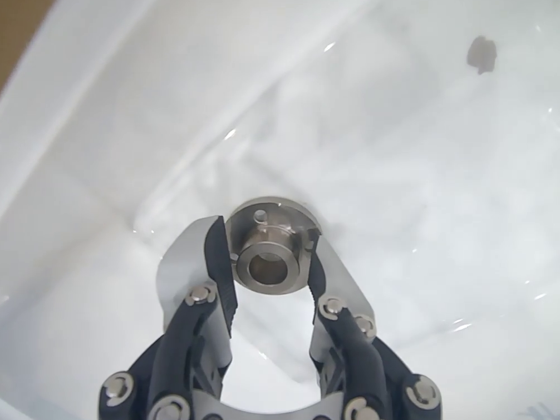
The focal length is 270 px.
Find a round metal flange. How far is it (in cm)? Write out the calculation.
Pixel: (267, 231)
Edge pixels: (256, 291), (280, 198)
Apparent size = √((280 − 256)² + (291 − 198)²) = 96 px
Physical size ≈ 5.1 cm
Depth = focal length × physical size ÷ apparent size = 270 × 5.1 ÷ 96 = 14.3 cm
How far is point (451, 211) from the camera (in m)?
0.128
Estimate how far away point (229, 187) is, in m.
0.137
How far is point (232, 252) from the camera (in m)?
0.139
